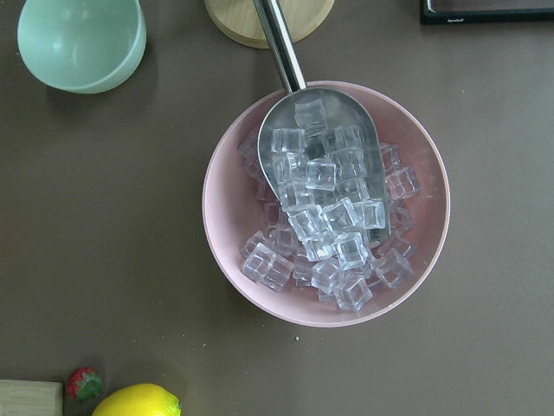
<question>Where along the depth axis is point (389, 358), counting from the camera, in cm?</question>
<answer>It's roughly 39.7 cm from the lens.</answer>
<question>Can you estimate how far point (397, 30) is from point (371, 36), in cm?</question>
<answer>approx 2.8 cm</answer>
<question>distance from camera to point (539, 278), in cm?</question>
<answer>I'd estimate 38.8 cm.</answer>
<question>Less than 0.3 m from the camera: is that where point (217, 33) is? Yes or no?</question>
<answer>no</answer>
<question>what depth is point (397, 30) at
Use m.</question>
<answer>Somewhere near 0.424 m.</answer>
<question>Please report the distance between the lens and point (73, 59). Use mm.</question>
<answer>It's about 451 mm away.</answer>
